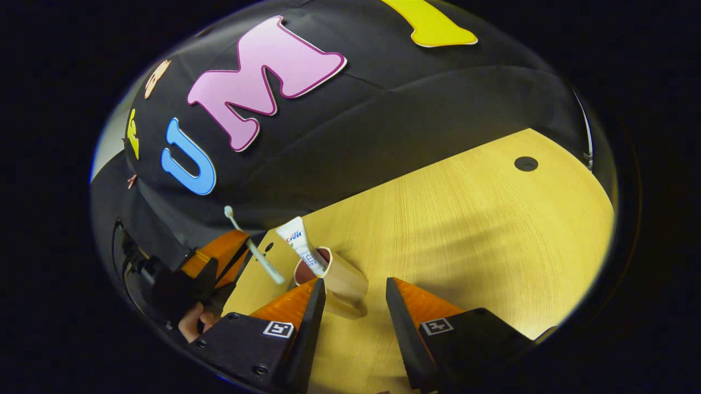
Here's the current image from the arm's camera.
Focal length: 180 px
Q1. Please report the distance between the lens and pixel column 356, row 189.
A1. I'd estimate 50.1 cm.

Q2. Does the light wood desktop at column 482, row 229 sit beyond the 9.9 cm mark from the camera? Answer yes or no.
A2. Yes

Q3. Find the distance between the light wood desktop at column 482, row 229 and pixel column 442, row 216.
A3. About 8.2 cm.

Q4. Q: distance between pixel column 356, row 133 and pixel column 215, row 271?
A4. Around 38.2 cm, point to point.

